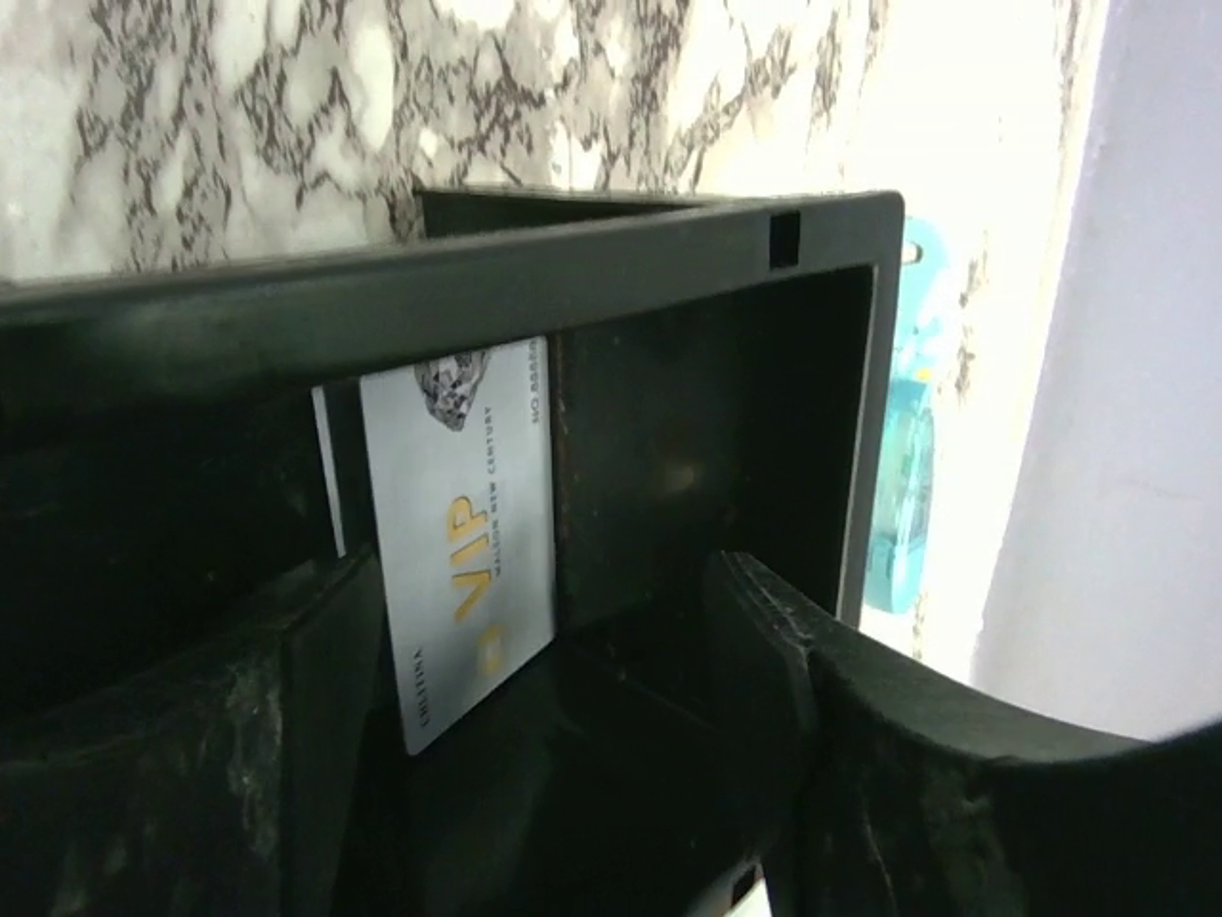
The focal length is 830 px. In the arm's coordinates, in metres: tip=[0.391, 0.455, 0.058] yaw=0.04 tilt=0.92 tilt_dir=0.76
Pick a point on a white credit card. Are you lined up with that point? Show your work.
White credit card: pixel (455, 411)
Spot straight below the gripper: (444, 521)
Error right in the image ≈ 0.004 m
Error up in the image ≈ 0.023 m
Image right, in the arm's axes = (cos(yaw), sin(yaw)) = (cos(0.04), sin(0.04)) = (0.999, 0.040)
Image up, in the arm's axes = (-sin(yaw), cos(yaw)) = (-0.040, 0.999)
Move = error right × image right + error up × image up = 0.004 × (0.999, 0.040) + 0.023 × (-0.040, 0.999) = (0.003, 0.023) m
New position = tip + move = (0.391, 0.455) + (0.003, 0.023) = (0.394, 0.478) m
Length of the move = √(0.003² + 0.023²) = 0.023 m
Lined up (within 0.02 m)? 0.023 ≥ 0.02, so no
